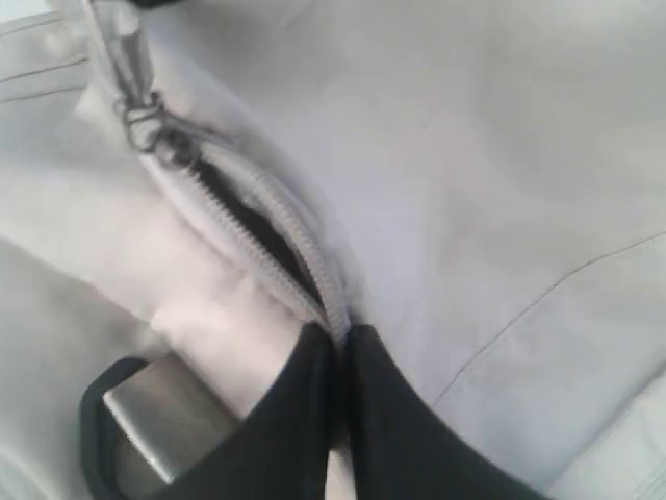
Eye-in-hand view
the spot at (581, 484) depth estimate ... 217mm
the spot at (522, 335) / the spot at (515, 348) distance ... 7mm
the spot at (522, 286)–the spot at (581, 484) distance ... 84mm
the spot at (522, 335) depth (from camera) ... 230mm
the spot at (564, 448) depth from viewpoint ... 221mm
